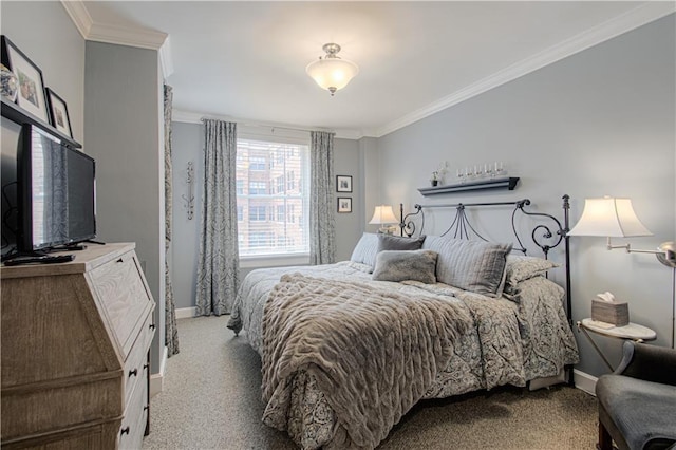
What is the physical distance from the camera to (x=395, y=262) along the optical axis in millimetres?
2980

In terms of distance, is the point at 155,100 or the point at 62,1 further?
the point at 155,100

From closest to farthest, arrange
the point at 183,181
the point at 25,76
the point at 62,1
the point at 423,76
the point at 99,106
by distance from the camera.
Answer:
the point at 25,76 → the point at 62,1 → the point at 99,106 → the point at 423,76 → the point at 183,181

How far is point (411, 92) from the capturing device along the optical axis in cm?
362

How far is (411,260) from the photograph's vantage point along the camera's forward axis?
2.94m

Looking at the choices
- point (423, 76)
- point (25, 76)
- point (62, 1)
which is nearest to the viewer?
point (25, 76)

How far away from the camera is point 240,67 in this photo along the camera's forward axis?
297 centimetres

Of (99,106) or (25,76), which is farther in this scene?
(99,106)

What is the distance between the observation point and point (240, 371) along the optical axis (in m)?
2.77

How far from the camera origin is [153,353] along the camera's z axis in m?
2.52

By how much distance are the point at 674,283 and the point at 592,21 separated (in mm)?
1798

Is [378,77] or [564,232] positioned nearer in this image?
[564,232]

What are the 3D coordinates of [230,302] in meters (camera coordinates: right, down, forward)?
(-1.42, 1.03, 4.42)

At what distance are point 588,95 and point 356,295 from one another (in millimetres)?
2255

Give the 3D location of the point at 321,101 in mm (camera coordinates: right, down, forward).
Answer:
(-191, -1434, 3891)

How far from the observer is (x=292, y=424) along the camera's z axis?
168 cm

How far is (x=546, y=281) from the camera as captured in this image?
2.55m

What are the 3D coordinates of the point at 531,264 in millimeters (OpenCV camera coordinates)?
(1471, 301, 2533)

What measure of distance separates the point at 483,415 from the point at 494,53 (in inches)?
107

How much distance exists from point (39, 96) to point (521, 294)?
10.0ft

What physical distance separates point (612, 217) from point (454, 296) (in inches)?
42.1

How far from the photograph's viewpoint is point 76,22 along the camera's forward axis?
216cm

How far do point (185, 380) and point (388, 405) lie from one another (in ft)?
5.62
